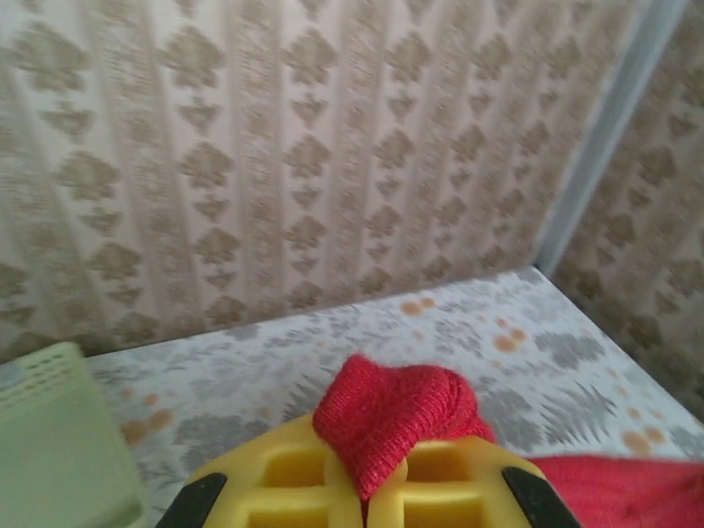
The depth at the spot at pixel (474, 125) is 27.6 inches.
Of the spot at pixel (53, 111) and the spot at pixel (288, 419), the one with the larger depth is the spot at pixel (288, 419).
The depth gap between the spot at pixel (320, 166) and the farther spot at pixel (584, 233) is 9.9 inches.
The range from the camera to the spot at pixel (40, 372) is 22.3 inches.
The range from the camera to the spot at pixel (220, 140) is 22.0 inches.
